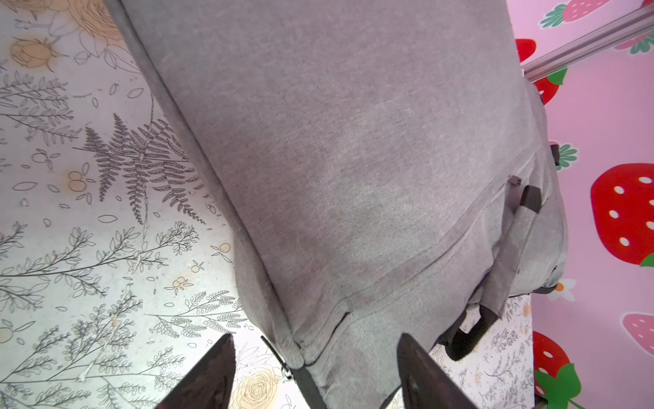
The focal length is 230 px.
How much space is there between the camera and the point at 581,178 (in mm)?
497

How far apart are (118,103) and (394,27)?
0.669 feet

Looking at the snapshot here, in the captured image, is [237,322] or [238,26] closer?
[238,26]

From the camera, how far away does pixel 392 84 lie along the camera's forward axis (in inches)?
5.46

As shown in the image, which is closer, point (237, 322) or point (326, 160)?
point (326, 160)

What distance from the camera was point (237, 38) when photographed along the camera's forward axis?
10.3cm

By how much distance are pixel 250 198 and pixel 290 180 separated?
0.021m

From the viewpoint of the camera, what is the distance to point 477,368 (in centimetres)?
38.0

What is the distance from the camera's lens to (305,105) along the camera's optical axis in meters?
0.115

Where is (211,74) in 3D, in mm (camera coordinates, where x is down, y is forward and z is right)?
(-53, 98, -48)

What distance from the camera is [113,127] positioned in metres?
0.171

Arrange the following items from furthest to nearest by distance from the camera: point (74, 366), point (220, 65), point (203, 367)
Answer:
point (74, 366) > point (220, 65) > point (203, 367)

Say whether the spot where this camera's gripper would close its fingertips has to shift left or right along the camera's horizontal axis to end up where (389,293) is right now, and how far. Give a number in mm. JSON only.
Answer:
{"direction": "right", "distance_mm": 43}

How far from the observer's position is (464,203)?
18.3cm

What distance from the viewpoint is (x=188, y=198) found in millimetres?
191

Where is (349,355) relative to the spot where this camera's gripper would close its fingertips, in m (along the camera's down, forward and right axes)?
(0.033, 0.041, 0.016)

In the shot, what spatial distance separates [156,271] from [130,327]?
0.040m

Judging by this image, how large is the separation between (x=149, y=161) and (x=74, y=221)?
0.060 m

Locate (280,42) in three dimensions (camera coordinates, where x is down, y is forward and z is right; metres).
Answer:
(-0.074, 0.111, -0.021)

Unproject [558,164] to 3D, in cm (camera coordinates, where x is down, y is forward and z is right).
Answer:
(-9.0, 52.4, 54.2)

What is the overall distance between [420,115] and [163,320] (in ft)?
0.775

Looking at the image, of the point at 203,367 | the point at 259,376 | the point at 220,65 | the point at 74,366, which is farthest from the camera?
the point at 259,376

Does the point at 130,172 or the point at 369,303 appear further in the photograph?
the point at 130,172

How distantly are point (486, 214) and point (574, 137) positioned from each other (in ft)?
1.729

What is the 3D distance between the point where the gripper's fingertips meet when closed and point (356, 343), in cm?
5.5

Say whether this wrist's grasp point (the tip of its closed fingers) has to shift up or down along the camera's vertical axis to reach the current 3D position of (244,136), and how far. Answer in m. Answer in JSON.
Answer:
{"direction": "up", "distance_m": 0.081}

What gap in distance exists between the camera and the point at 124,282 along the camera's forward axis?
0.169m
